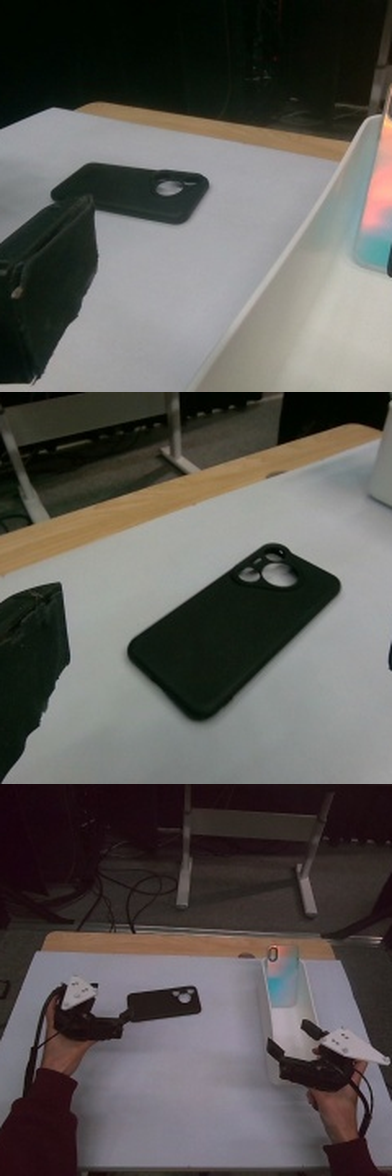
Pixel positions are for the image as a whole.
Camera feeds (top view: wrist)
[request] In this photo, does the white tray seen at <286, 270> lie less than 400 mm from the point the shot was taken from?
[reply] yes
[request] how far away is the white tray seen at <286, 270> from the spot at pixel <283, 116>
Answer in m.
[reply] 1.985 m
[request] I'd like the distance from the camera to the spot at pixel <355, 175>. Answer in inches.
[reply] 10.2 in
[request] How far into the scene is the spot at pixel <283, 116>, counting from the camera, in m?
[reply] 2.029 m
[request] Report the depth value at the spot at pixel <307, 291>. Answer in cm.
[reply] 21.1 cm
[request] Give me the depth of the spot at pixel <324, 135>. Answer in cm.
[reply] 181.5 cm
